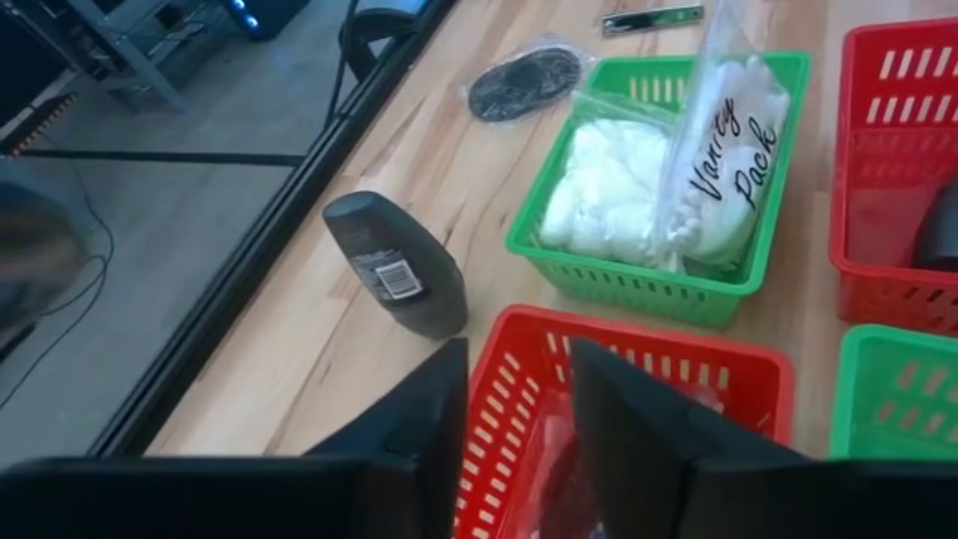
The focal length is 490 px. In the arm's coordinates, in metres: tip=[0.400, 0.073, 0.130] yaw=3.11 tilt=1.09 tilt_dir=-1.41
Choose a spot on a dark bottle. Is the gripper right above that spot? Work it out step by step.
Dark bottle: pixel (404, 264)
Where the gripper would land: (617, 514)
Offset right in the image: about -0.071 m
Offset up in the image: about 0.099 m
Image right, in the arm's axes = (cos(yaw), sin(yaw)) = (cos(3.11), sin(3.11)) = (-1.000, 0.032)
Image up, in the arm's axes = (-sin(yaw), cos(yaw)) = (-0.032, -1.000)
Move = offset right * image right + offset up * image up = -0.071 * (-1.000, 0.032) + 0.099 * (-0.032, -1.000) = (0.068, -0.101) m
Goal = tip + move = (0.400, 0.073) + (0.068, -0.101) = (0.468, -0.028) m
Length of the move = sqrt(0.068^2 + (-0.101)^2) = 0.122 m
Lined up (within 0.02 m)? 0.122 >= 0.02, so no
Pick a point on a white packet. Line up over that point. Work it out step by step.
White packet: pixel (723, 151)
Where the gripper would land: (617, 514)
Offset right in the image: about 0.076 m
Offset up in the image: about 0.113 m
Image right, in the arm's axes = (cos(yaw), sin(yaw)) = (cos(3.11), sin(3.11)) = (-1.000, 0.032)
Image up, in the arm's axes = (-sin(yaw), cos(yaw)) = (-0.032, -1.000)
Move = offset right * image right + offset up * image up = 0.076 * (-1.000, 0.032) + 0.113 * (-0.032, -1.000) = (-0.080, -0.111) m
Goal = tip + move = (0.400, 0.073) + (-0.080, -0.111) = (0.320, -0.038) m
Length of the move = sqrt((-0.080)^2 + (-0.111)^2) = 0.137 m
Lined up already (within 0.02 m)? 0.137 >= 0.02, so no
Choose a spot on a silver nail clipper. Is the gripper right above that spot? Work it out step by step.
Silver nail clipper: pixel (633, 21)
Where the gripper would land: (617, 514)
Offset right in the image: about 0.085 m
Offset up in the image: about 0.375 m
Image right, in the arm's axes = (cos(yaw), sin(yaw)) = (cos(3.11), sin(3.11)) = (-1.000, 0.032)
Image up, in the arm's axes = (-sin(yaw), cos(yaw)) = (-0.032, -1.000)
Move = offset right * image right + offset up * image up = 0.085 * (-1.000, 0.032) + 0.375 * (-0.032, -1.000) = (-0.097, -0.372) m
Goal = tip + move = (0.400, 0.073) + (-0.097, -0.372) = (0.303, -0.299) m
Length of the move = sqrt((-0.097)^2 + (-0.372)^2) = 0.384 m
Lined up (within 0.02 m)? 0.384 >= 0.02, so no
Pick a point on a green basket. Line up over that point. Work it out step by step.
Green basket: pixel (690, 298)
Where the gripper would land: (617, 514)
Offset right in the image: about 0.051 m
Offset up in the image: about 0.074 m
Image right, in the arm's axes = (cos(yaw), sin(yaw)) = (cos(3.11), sin(3.11)) = (-1.000, 0.032)
Image up, in the arm's axes = (-sin(yaw), cos(yaw)) = (-0.032, -1.000)
Move = offset right * image right + offset up * image up = 0.051 * (-1.000, 0.032) + 0.074 * (-0.032, -1.000) = (-0.053, -0.072) m
Goal = tip + move = (0.400, 0.073) + (-0.053, -0.072) = (0.347, 0.001) m
Length of the move = sqrt((-0.053)^2 + (-0.072)^2) = 0.089 m
Lined up already (within 0.02 m)? 0.089 >= 0.02, so no
